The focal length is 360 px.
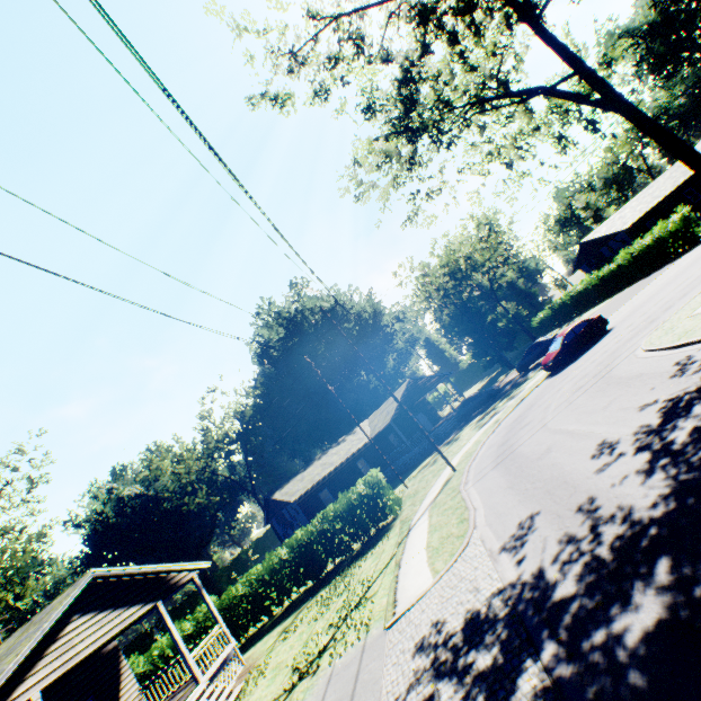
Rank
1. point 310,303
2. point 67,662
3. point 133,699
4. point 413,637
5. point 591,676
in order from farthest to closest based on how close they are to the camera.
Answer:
point 310,303
point 133,699
point 67,662
point 413,637
point 591,676

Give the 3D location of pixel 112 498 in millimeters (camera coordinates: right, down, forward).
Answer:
(-36563, 22784, 55732)

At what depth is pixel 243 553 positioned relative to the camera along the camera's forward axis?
78588 mm

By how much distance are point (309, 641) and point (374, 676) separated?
615 cm

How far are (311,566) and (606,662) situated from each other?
62.4ft

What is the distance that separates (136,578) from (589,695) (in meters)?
16.4

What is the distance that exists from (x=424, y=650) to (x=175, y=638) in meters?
12.2

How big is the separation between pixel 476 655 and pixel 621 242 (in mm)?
45582

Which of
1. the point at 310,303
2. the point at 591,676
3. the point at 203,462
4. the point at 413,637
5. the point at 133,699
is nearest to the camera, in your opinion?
the point at 591,676

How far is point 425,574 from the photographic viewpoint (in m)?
10.5

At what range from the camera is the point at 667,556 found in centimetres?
520

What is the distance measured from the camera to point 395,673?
24.6 feet

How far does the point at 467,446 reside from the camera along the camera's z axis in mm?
22581

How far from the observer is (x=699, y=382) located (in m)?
8.93

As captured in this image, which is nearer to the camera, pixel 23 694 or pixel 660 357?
pixel 23 694

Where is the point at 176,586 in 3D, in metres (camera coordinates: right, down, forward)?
(-7.68, 10.44, 16.00)

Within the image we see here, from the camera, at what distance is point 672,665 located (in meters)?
3.94

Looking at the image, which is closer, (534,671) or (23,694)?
(534,671)

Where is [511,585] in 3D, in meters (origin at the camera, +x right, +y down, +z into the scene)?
(3.24, 4.73, 7.22)

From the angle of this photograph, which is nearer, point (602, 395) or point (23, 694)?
point (23, 694)

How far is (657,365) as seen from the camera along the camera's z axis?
1191 cm

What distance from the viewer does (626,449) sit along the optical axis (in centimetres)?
866

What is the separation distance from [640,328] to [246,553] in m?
84.8
